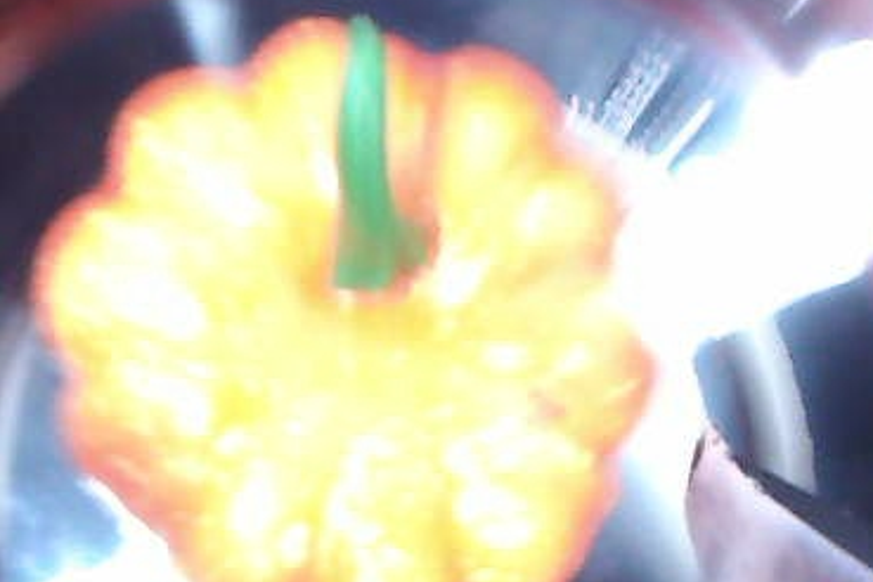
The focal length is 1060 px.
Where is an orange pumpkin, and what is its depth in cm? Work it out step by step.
Pixel: (360, 372)
Opposite edges: (74, 454), (616, 231)
Span in the image = sqrt((616 - 74)^2 + (454 - 231)^2) = 586 px
Physical span: about 7.0 cm
Distance = focal length * physical span / span in the image = 1060 * 7.0 / 586 = 12.7 cm
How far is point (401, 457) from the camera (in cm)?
12.0
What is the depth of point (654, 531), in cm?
18.9
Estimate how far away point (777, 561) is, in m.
0.11
